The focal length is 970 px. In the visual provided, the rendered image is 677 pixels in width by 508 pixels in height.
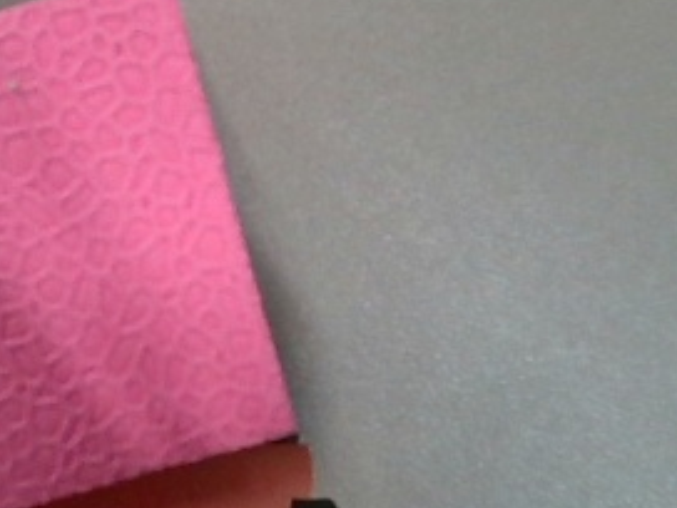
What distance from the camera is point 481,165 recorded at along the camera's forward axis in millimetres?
182

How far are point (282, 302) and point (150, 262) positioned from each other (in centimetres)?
6.7

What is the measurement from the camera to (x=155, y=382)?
11.7 centimetres

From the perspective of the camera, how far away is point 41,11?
0.351 feet

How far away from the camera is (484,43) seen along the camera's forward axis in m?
0.178

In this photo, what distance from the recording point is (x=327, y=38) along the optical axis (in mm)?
173

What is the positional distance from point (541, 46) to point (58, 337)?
107 mm

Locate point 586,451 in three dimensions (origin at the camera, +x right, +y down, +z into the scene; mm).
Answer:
(47, 38, 196)

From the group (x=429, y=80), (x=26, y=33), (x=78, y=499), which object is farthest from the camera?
(x=429, y=80)

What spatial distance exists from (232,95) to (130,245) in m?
0.064

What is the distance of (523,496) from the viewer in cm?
19.6

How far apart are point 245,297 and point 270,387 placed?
0.012 meters

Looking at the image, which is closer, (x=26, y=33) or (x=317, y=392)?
(x=26, y=33)

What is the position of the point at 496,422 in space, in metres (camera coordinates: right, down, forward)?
(0.029, 0.032, 0.192)

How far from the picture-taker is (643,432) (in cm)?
19.7

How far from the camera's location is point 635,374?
0.639 ft

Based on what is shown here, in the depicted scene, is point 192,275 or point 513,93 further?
point 513,93

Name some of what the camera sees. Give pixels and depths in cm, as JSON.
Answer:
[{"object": "darker pink block", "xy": [1, 257], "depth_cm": 11.1}]
